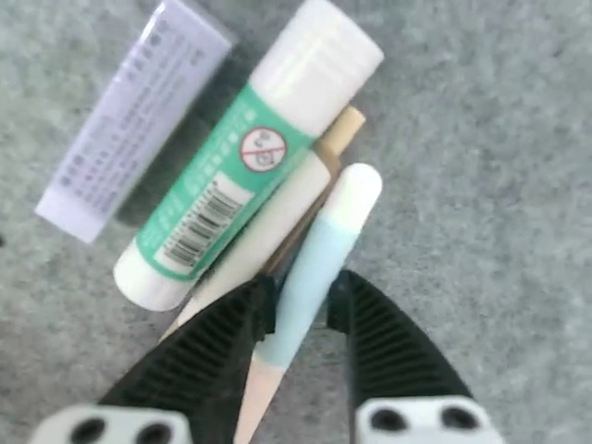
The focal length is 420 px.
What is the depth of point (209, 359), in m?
0.093
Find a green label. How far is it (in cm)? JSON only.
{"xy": [252, 150], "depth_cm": 8.8}
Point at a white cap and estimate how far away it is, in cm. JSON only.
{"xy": [352, 199], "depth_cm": 10.5}
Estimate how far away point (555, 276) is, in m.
0.115
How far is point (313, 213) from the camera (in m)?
0.112
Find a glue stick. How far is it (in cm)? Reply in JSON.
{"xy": [324, 57], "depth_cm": 8.0}
